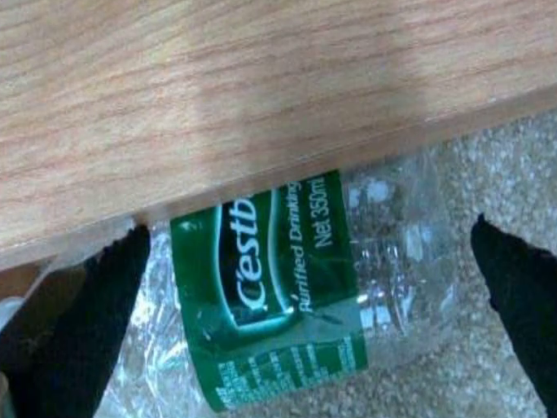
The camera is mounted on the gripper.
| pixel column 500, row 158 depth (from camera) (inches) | 7 |
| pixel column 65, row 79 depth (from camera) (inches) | 5 |
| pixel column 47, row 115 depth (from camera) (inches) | 5 |
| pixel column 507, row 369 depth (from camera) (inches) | 6 |
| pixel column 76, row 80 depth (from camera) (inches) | 5 |
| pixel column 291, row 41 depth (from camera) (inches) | 4 |
